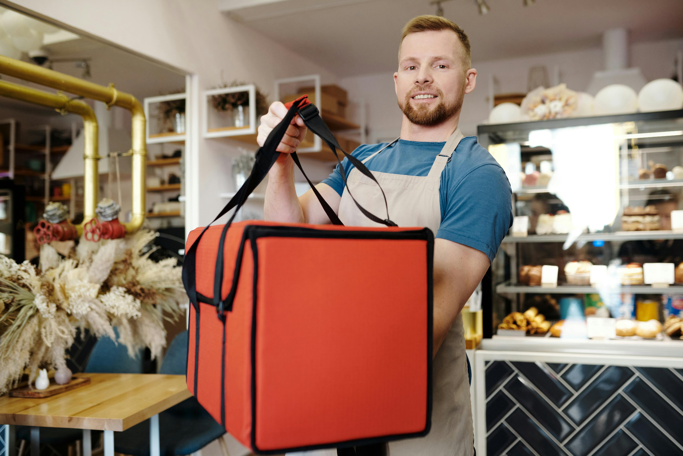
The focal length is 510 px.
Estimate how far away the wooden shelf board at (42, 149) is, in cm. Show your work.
Edges: (14, 147), (68, 149)
Actual size: about 25.4 cm
Apparent size = sqrt((68 - 14)^2 + (149 - 147)^2) = 54 px
Depth = focal length * actual size / apparent size = 510 * 25.4 / 54 = 239.9 cm
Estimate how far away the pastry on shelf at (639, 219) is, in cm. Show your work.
Edges: (621, 219), (660, 217)
Actual size: about 19.9 cm
Apparent size = sqrt((660 - 621)^2 + (219 - 217)^2) = 39 px
Depth = focal length * actual size / apparent size = 510 * 19.9 / 39 = 260.2 cm
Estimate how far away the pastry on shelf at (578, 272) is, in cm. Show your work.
Edges: (564, 270), (590, 270)
Actual size: about 14.1 cm
Apparent size = 590 - 564 = 26 px
Depth = focal length * actual size / apparent size = 510 * 14.1 / 26 = 276.6 cm
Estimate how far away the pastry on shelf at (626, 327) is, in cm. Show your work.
Edges: (614, 327), (637, 327)
Actual size: about 11.2 cm
Apparent size = 637 - 614 = 23 px
Depth = focal length * actual size / apparent size = 510 * 11.2 / 23 = 248.3 cm
